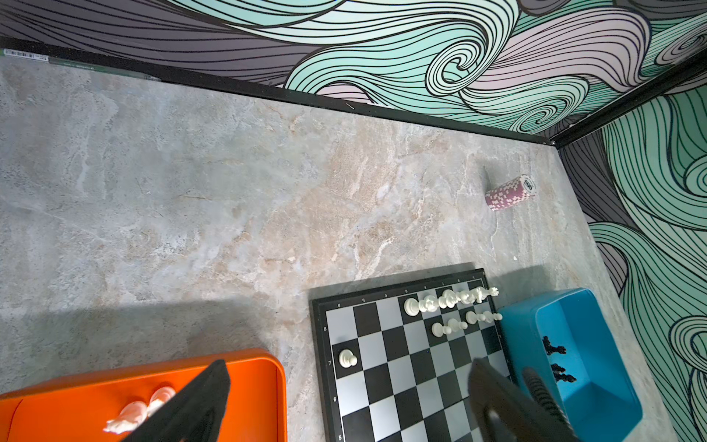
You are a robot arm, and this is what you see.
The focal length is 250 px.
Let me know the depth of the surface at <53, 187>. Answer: 22.8 cm
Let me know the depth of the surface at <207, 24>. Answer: 29.4 cm
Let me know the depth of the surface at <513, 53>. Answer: 42.2 cm
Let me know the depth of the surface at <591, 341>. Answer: 42.8 cm
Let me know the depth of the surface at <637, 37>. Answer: 43.5 cm
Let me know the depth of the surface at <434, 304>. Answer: 32.3 cm
